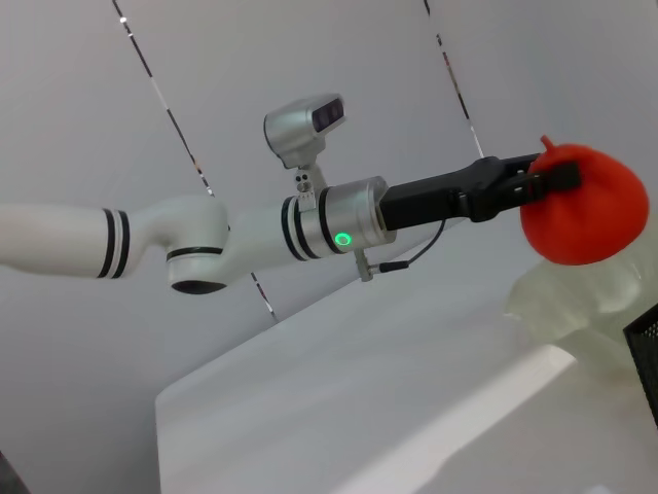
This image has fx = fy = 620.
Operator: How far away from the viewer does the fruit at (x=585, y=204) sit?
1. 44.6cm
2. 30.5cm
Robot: 1
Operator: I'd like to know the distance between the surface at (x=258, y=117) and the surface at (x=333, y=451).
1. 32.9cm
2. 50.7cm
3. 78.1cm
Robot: 2
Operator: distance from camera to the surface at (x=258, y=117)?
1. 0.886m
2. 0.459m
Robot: 1
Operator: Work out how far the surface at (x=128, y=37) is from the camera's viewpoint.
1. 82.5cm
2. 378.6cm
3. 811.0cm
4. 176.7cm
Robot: 1
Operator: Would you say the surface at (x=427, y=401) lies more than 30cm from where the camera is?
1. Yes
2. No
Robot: 1
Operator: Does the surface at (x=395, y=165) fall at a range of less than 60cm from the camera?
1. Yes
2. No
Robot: 2
